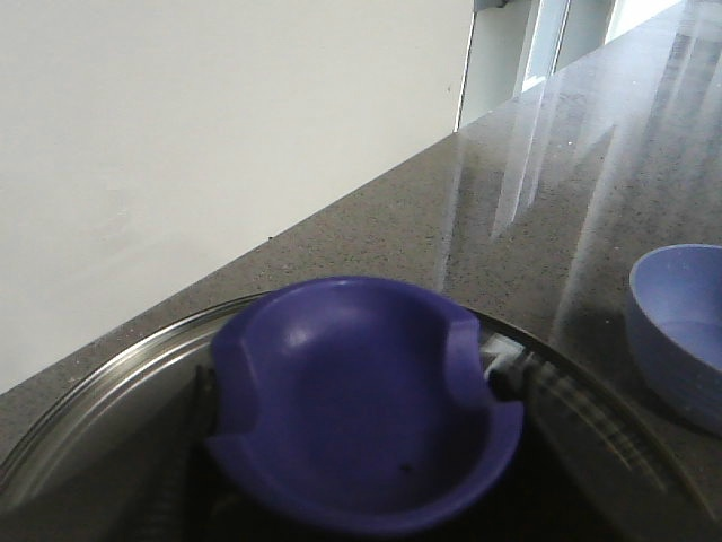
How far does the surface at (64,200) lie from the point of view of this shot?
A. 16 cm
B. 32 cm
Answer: B. 32 cm
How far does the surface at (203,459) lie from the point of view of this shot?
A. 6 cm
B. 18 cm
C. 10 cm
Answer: C. 10 cm
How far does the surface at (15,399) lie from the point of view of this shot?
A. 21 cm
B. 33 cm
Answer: B. 33 cm
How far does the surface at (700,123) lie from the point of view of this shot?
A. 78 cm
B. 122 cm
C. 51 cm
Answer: A. 78 cm
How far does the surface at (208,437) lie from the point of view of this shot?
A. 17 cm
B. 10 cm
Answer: B. 10 cm
